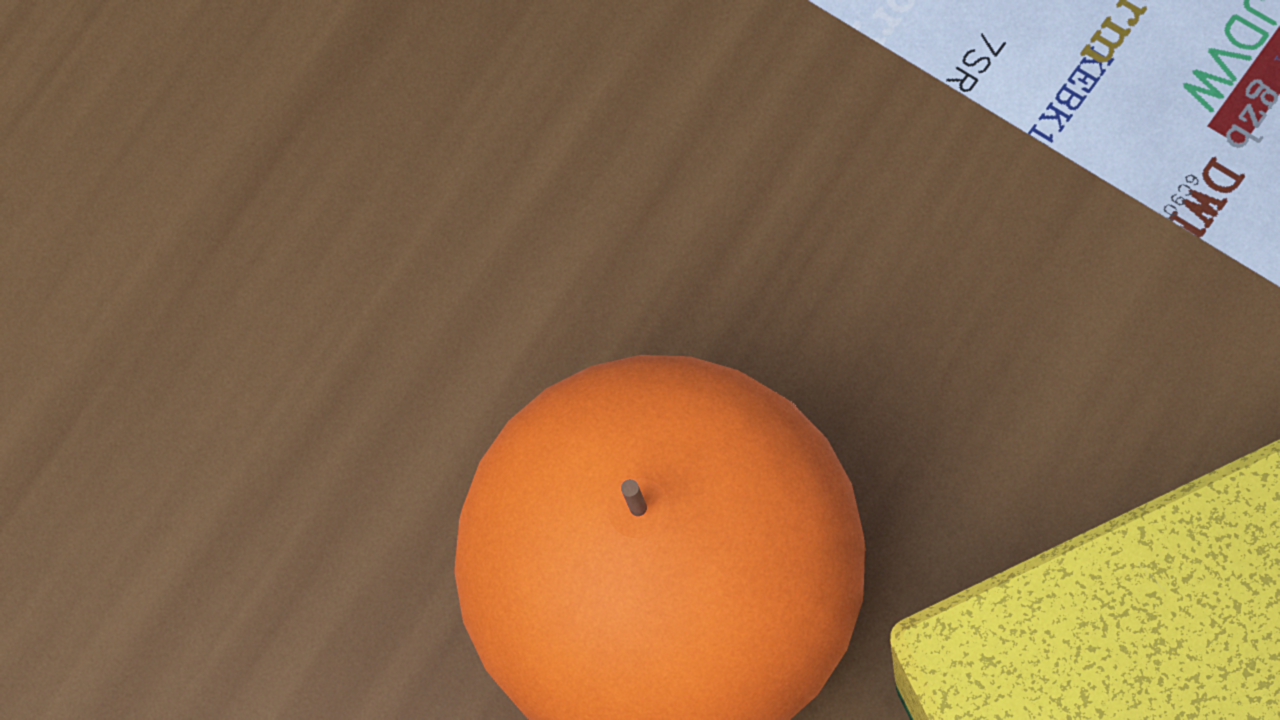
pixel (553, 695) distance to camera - 0.383 meters
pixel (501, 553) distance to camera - 0.383 meters
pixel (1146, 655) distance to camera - 0.381 meters
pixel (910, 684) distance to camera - 0.387 meters
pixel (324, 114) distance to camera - 0.466 meters
